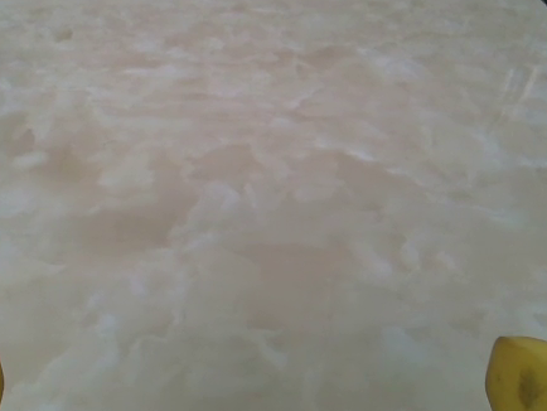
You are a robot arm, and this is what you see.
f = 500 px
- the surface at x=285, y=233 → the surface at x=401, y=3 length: 25.6 cm.
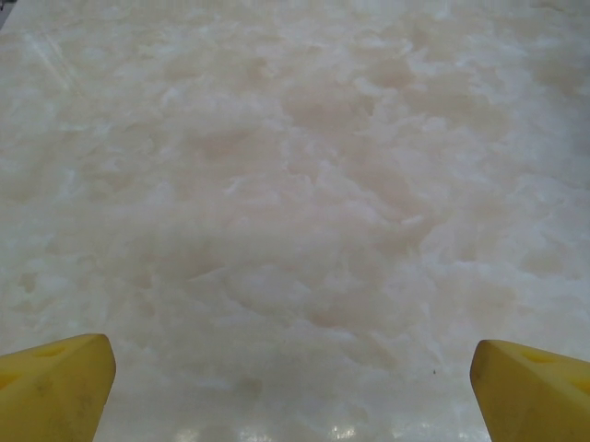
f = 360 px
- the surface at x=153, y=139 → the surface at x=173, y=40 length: 11.6 cm.
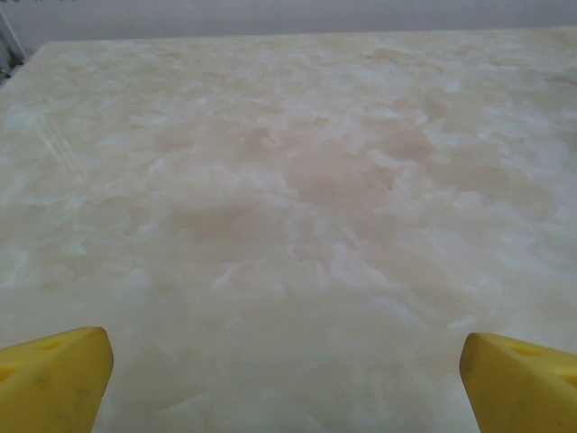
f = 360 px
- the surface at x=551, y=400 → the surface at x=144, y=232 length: 19.6 cm.
